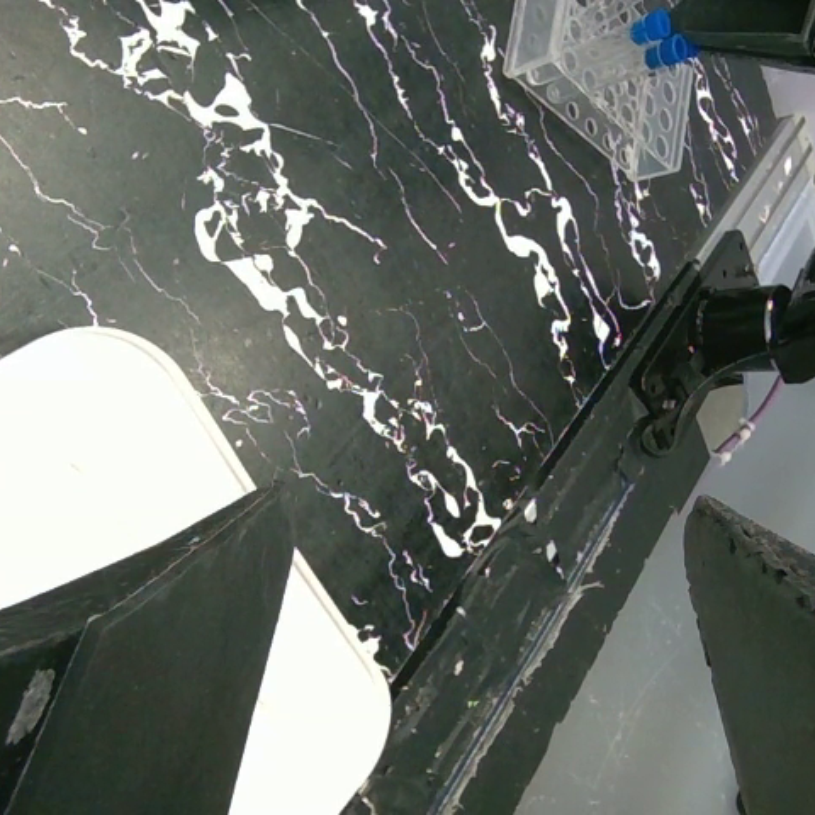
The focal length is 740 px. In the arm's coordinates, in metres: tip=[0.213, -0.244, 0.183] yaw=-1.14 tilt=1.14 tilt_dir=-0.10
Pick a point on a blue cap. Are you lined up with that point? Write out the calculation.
Blue cap: pixel (644, 34)
Spot straight below the gripper: (150, 470)
Offset right in the image: about 0.203 m
Offset up in the image: about 0.210 m
Image right, in the arm's axes = (cos(yaw), sin(yaw)) = (cos(-1.14), sin(-1.14)) = (0.418, -0.909)
Image up, in the arm's axes = (-sin(yaw), cos(yaw)) = (0.909, 0.418)
Move = offset right * image right + offset up * image up = 0.203 * (0.418, -0.909) + 0.210 * (0.909, 0.418) = (0.276, -0.097) m
Target = tip + move = (0.213, -0.244) + (0.276, -0.097) = (0.489, -0.341) m
Distance to move = sqrt(0.276^2 + (-0.097)^2) = 0.293 m
Lined up (within 0.02 m)? 0.293 >= 0.02, so no
